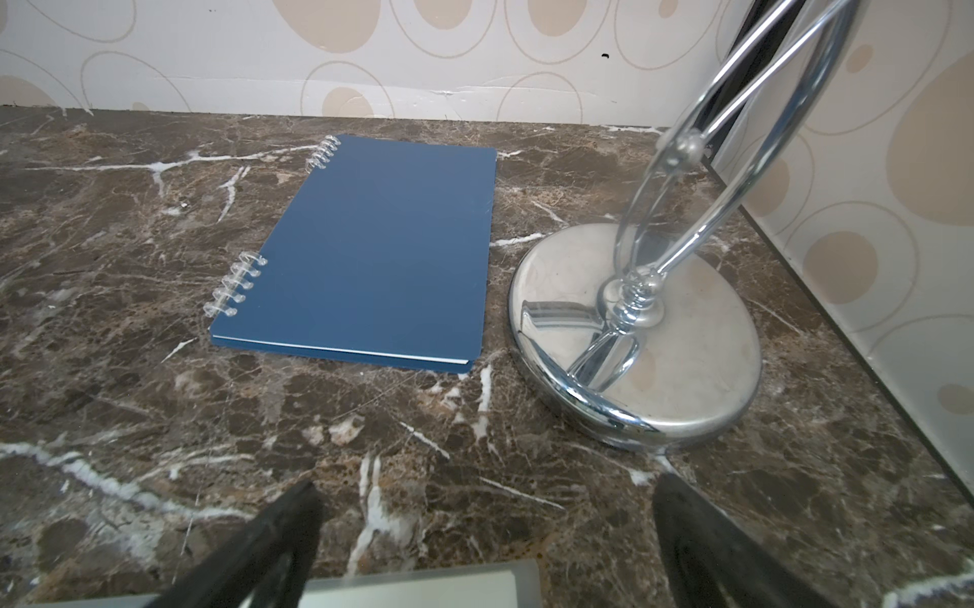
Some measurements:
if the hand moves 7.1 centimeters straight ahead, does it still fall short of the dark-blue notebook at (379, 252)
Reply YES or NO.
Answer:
YES
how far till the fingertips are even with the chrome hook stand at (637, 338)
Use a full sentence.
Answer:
In the gripper's forward direction, the gap from the tips to the chrome hook stand at (637, 338) measures 9.5 centimeters.
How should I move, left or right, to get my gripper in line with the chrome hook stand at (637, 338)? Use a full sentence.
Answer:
Relative to the end effector, the chrome hook stand at (637, 338) falls on the right.
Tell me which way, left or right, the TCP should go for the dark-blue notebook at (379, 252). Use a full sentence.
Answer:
Horizontally, the dark-blue notebook at (379, 252) is offset from the gripper to the left.
